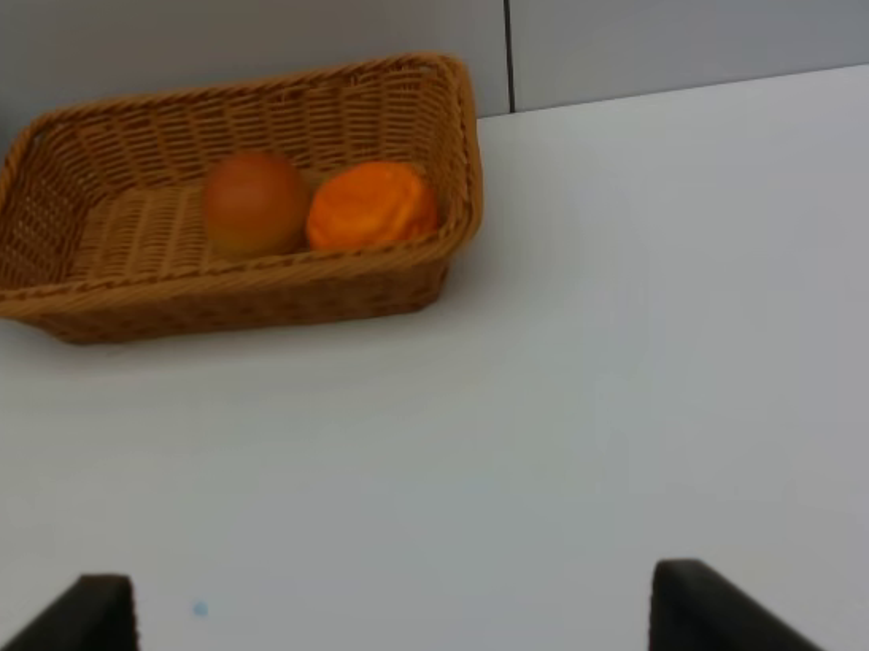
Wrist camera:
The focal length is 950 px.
Input: When carrying the fruit @ 380,204 past obstacles, does the arm need more clearance than with the tan basket @ 86,251?
1. no
2. yes
Output: 1.
Input: Suppose a camera move to centre the tan basket @ 86,251 is too large. Which side of centre will the tan basket @ 86,251 end up on, left or right?
1. left
2. right
Output: 2.
Input: Is the pixel column number of the tan basket @ 86,251 higher than that of the image's centre column?
1. yes
2. no
Output: 2.
Input: Is the arm less likely to bump nearby things while moving the tan basket @ 86,251 than while moving the fruit @ 380,204?
1. no
2. yes
Output: 1.
